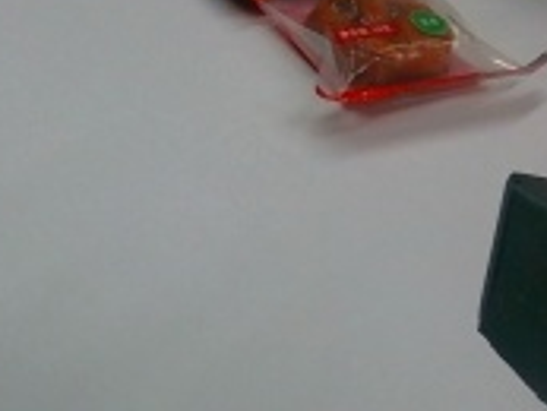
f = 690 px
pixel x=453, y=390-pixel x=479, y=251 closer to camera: Pixel x=453, y=390
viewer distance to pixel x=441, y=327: 223 mm
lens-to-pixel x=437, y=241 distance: 250 mm
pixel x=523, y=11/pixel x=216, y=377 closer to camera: Pixel x=216, y=377
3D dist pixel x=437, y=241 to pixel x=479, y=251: 15 mm
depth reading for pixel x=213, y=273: 217 mm
